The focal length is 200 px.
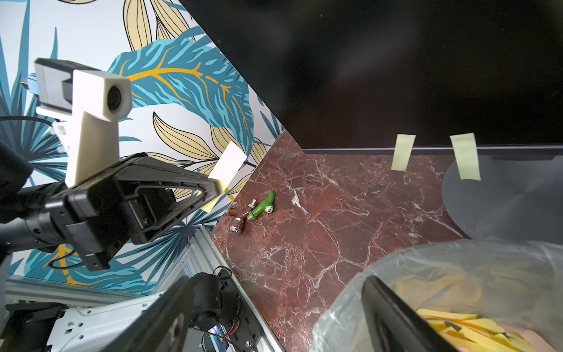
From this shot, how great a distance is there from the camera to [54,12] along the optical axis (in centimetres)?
37.5

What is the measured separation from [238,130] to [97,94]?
1.828 feet

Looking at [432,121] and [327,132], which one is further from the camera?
[327,132]

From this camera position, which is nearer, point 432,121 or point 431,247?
point 431,247

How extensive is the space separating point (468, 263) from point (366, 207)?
322 mm

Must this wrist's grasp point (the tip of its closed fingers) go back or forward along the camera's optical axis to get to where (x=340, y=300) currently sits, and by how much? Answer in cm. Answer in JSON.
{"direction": "forward", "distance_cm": 5.4}

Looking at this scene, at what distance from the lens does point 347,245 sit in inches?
16.64

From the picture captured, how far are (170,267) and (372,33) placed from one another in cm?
81.8

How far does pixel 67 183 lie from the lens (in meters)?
0.16

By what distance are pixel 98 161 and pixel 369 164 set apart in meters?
0.50

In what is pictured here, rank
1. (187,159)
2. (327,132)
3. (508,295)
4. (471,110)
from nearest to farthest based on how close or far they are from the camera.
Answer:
1. (508,295)
2. (471,110)
3. (327,132)
4. (187,159)

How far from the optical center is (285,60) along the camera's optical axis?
0.21m

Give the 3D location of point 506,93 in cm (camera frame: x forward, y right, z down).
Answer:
(16.5, 19.2, -6.2)

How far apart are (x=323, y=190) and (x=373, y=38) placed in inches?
15.33

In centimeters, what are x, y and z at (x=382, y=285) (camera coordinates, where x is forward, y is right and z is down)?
(8.3, 4.5, 4.4)

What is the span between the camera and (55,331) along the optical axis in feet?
1.03

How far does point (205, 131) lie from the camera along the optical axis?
62.6cm

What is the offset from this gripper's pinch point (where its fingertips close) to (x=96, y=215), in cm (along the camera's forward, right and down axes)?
(4.9, -13.3, -2.1)

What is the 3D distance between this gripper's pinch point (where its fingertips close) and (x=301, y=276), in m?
0.39

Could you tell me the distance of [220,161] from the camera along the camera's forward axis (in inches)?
7.21

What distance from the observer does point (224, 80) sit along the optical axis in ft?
2.01

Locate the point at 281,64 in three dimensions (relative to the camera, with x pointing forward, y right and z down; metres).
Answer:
(0.220, 0.005, -0.112)

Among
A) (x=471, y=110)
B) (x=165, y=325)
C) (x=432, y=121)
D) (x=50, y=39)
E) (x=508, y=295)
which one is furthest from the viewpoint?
(x=50, y=39)

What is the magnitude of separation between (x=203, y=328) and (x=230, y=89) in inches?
23.35

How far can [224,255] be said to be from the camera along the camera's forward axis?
59.4 cm

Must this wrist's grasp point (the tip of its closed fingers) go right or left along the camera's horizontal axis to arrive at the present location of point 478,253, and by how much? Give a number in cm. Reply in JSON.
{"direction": "right", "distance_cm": 12.5}

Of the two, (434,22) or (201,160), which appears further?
(201,160)
